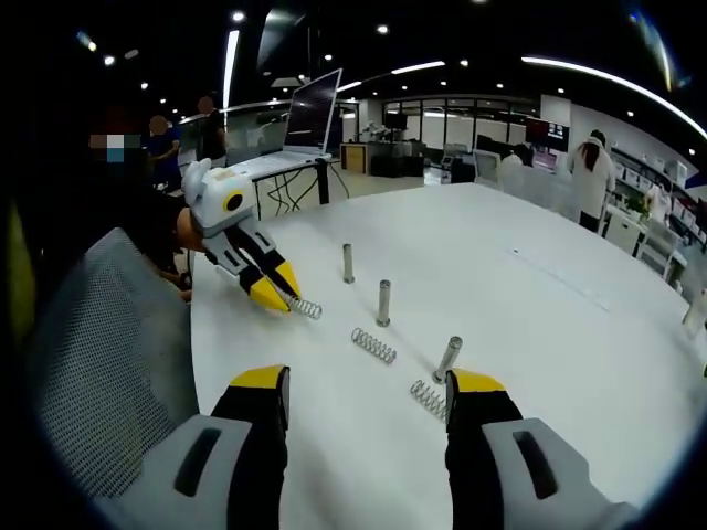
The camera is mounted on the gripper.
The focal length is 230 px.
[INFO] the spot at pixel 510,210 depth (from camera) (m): 0.69
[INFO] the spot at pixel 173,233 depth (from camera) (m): 0.24
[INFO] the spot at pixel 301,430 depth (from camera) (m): 0.16
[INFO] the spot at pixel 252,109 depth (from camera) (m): 4.17
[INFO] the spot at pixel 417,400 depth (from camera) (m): 0.19
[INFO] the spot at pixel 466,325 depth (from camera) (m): 0.27
